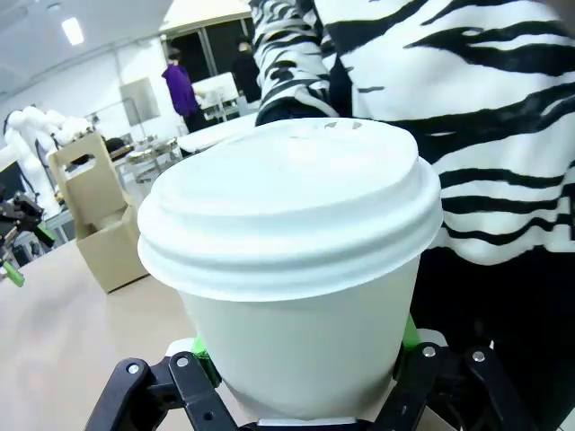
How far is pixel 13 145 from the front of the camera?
4.729 feet

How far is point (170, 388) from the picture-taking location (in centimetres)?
9.0

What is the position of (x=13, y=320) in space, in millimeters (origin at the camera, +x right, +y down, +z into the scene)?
(-504, 180, 428)

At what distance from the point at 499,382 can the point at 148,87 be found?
598.2cm

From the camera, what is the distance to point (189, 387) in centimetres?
8.4

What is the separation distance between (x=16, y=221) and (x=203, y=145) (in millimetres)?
1079

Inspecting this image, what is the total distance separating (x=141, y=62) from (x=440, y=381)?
6138mm

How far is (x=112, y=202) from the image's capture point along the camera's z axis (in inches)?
19.36

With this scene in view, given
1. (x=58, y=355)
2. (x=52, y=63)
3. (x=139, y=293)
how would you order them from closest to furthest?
(x=58, y=355) → (x=139, y=293) → (x=52, y=63)

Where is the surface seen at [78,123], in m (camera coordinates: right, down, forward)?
(-1.373, -0.651, 1.768)

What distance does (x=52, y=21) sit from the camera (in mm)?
2331

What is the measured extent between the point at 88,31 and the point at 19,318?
180.41 inches

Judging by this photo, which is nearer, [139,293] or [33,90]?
[139,293]

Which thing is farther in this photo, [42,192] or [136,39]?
[136,39]

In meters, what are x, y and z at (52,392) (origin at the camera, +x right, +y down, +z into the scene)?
(-0.267, 0.194, 0.264)

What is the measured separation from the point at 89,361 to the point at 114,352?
0.126 feet

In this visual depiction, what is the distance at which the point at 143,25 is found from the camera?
4.117 metres

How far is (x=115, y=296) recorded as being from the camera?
0.424m

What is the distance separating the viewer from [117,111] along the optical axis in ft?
16.086

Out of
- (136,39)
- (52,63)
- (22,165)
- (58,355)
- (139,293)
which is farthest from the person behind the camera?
(136,39)

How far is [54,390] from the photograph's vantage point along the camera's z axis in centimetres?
26.9

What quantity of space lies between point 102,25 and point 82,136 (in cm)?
289.1

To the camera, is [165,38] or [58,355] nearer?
[58,355]
